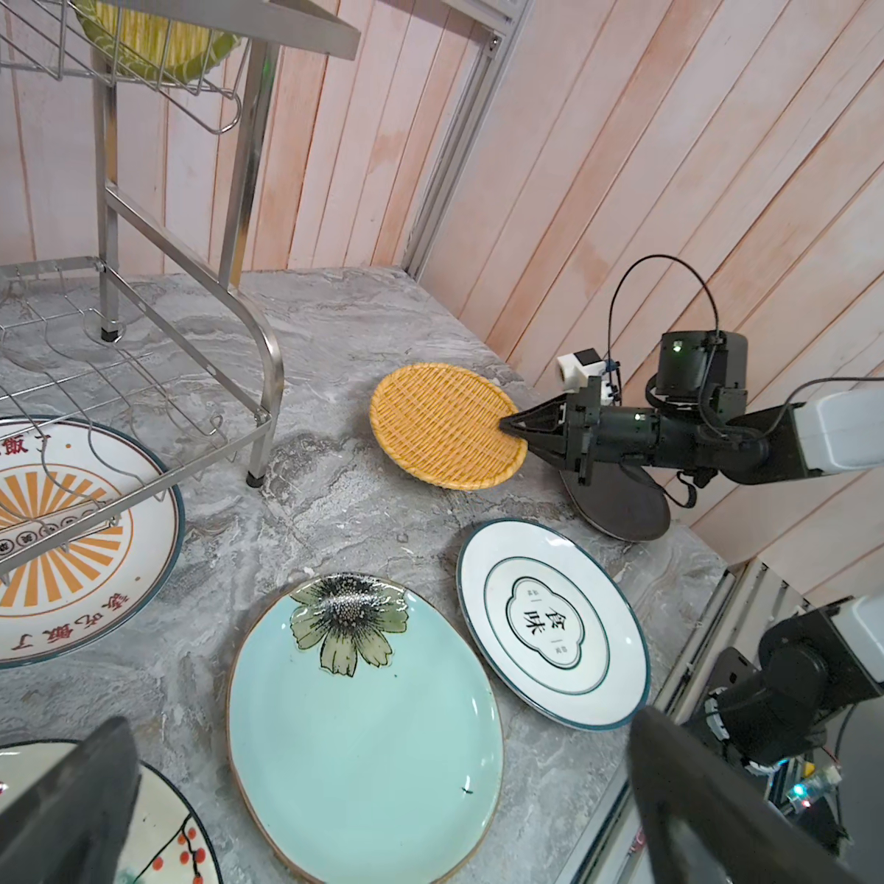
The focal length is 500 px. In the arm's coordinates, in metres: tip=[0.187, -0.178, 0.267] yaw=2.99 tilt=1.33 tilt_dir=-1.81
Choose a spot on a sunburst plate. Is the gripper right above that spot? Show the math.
Sunburst plate: at (132, 566)
Spot straight below the gripper: below the picture
Offset right in the picture ≈ -0.109 m
Offset up in the picture ≈ 0.185 m
Picture right, in the arm's axes = (cos(yaw), sin(yaw)) = (cos(2.99), sin(2.99)) = (-0.989, 0.151)
Picture up, in the arm's axes = (-sin(yaw), cos(yaw)) = (-0.151, -0.989)
Move = offset right × picture right + offset up × picture up = -0.109 × (-0.989, 0.151) + 0.185 × (-0.151, -0.989) = (0.080, -0.199) m
Target = tip + move = (0.187, -0.178) + (0.080, -0.199) = (0.267, -0.377) m
Distance to move = √(0.080² + (-0.199)²) = 0.214 m
Lined up (within 0.02 m)? 0.214 ≥ 0.02, so no
